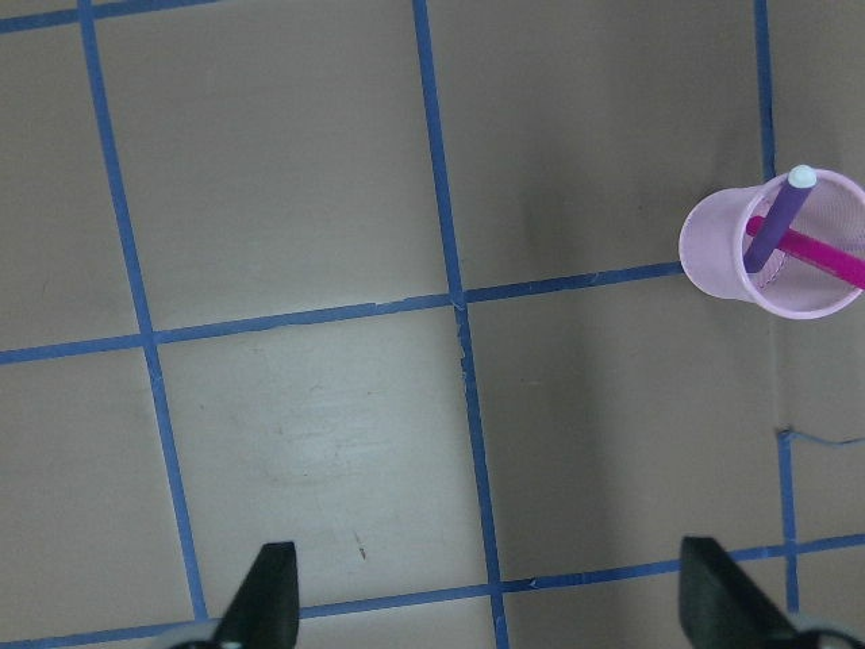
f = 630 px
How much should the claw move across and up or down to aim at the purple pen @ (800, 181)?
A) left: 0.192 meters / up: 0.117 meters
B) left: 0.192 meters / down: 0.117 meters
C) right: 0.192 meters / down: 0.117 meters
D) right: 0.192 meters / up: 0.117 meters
D
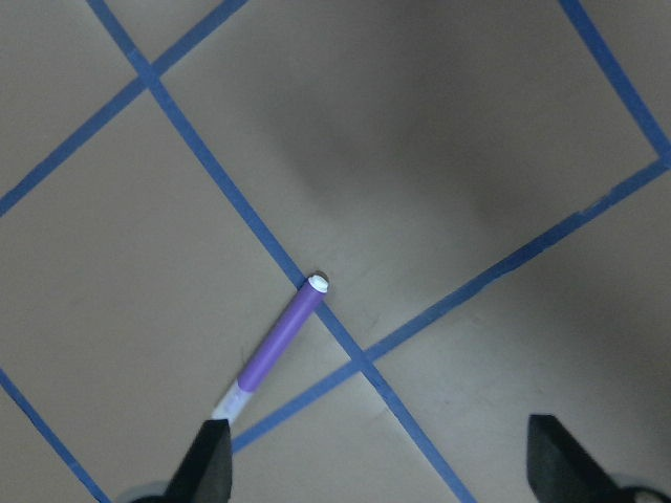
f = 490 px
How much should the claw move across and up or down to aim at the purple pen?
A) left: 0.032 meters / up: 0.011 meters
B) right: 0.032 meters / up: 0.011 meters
A
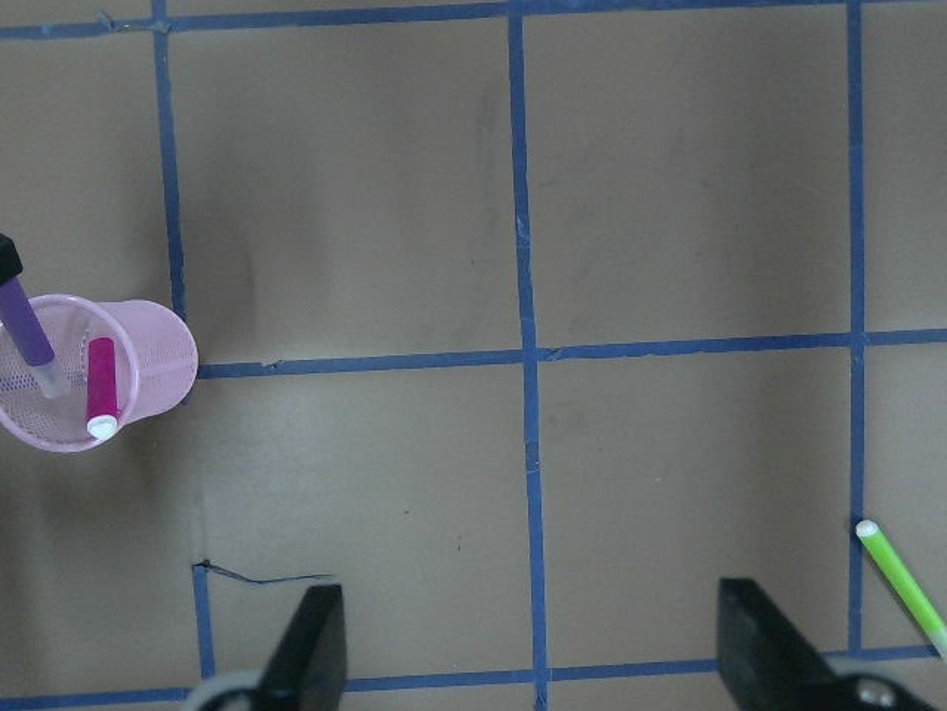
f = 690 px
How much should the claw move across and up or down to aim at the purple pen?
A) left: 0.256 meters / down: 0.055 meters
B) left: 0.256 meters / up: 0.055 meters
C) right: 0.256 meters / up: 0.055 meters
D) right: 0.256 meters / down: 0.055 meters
B
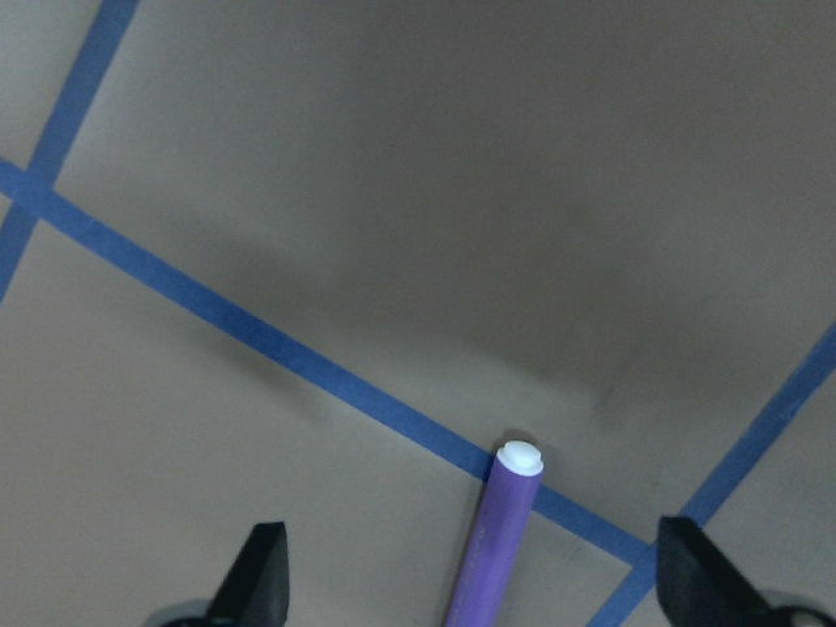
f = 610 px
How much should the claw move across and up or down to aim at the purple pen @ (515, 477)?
Right: 0.017 meters / up: 0.003 meters.
